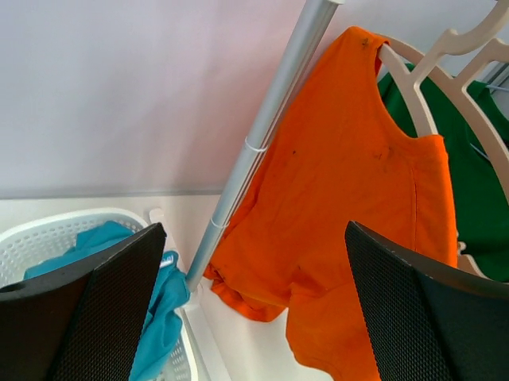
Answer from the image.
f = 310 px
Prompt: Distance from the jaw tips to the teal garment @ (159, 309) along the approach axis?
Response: It's 7.0 cm.

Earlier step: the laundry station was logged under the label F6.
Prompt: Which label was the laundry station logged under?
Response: The laundry station was logged under the label F6.

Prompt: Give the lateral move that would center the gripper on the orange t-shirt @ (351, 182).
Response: 10.9 cm right, approximately.

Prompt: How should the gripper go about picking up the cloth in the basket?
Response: Pinch a raised fold of the fabric and lift it slowly so it doesn't snag on the basket.

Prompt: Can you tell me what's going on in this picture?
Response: A gripper's two dark fingers reach into a scene with brightly coloured clothing on a rack, a metal pole and a white basket holding more fabric.

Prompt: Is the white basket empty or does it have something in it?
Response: It has something in it.

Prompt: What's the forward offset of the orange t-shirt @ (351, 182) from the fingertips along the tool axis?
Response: Estimated 15.0 cm.

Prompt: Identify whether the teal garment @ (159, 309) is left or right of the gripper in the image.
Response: Pretty sure it's left.

